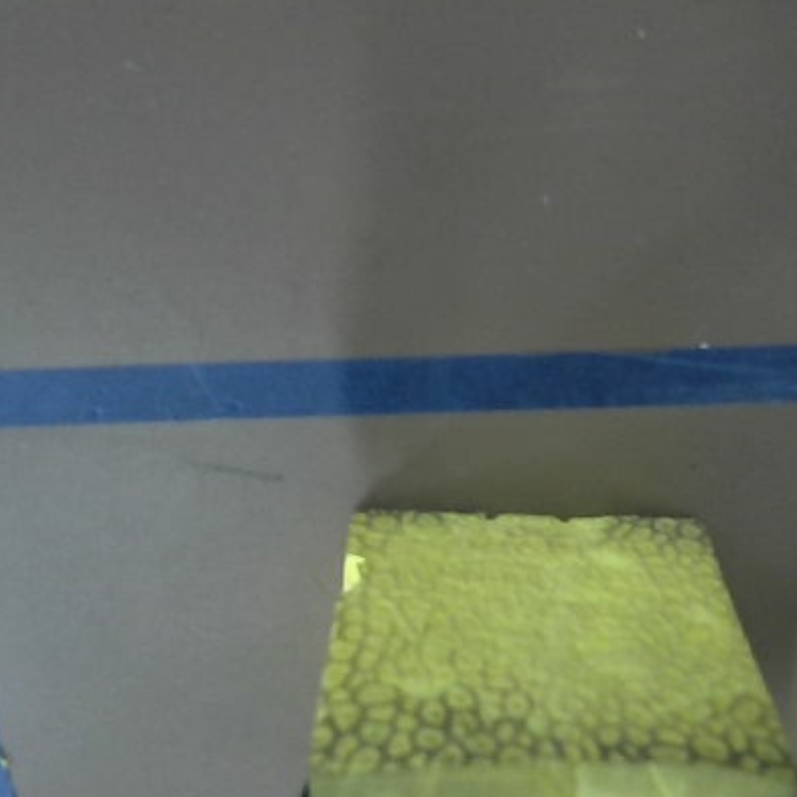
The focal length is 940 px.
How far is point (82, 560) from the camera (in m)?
0.164
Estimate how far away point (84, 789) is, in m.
0.189
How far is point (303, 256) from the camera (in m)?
0.141
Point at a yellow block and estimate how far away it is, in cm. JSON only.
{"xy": [546, 686], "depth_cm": 12.0}
